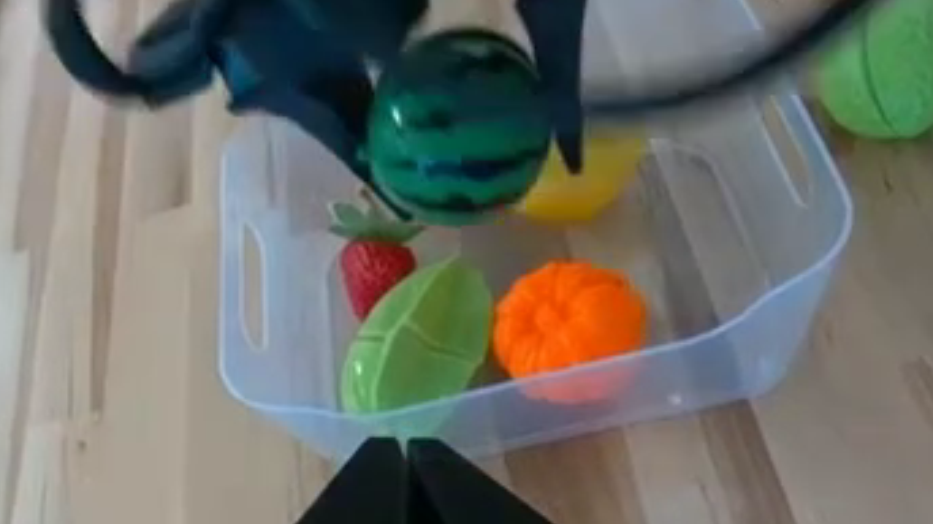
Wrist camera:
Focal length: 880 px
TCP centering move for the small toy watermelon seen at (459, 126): 0.025 meters to the right / 0.025 meters up
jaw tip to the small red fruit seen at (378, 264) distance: 0.266 meters
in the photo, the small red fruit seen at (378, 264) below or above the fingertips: above
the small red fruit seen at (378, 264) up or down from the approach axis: down
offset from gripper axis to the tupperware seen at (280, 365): 0.034 meters to the left / 0.081 meters down
